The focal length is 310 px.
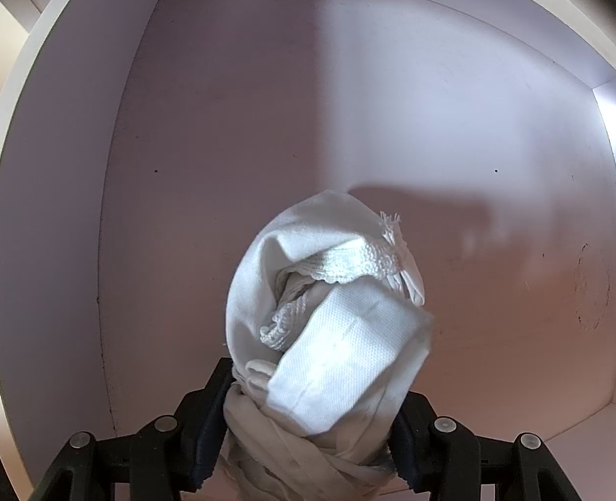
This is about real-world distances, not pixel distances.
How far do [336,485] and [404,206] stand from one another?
118 millimetres

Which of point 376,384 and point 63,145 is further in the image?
point 63,145

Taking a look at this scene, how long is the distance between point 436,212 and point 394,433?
0.339 ft

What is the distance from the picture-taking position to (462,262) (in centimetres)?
13.8

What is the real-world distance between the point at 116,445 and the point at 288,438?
0.161ft

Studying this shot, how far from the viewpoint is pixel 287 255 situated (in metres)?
0.082

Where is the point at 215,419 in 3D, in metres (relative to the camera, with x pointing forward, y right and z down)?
(0.074, -0.026, 0.047)

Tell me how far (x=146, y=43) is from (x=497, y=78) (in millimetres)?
220

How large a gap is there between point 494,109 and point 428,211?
3.50 inches

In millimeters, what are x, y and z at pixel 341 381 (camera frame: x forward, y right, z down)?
(68, 8, 31)

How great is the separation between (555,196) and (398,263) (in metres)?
0.157

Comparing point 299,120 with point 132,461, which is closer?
point 132,461

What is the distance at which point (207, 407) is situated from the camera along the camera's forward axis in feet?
0.244

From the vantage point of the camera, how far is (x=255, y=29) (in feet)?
0.448

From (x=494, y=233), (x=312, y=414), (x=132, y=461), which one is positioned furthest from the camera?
(x=494, y=233)

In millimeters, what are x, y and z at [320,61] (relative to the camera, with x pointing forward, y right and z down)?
(138, 7, -100)

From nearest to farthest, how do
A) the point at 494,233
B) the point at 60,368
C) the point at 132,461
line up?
1. the point at 132,461
2. the point at 60,368
3. the point at 494,233

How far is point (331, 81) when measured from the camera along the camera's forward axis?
0.453 feet

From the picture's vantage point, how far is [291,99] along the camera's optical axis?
0.136 m

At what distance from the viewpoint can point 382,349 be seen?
0.066 metres

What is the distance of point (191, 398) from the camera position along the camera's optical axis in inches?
3.10

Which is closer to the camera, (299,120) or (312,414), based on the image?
(312,414)

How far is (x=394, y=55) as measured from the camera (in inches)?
5.62
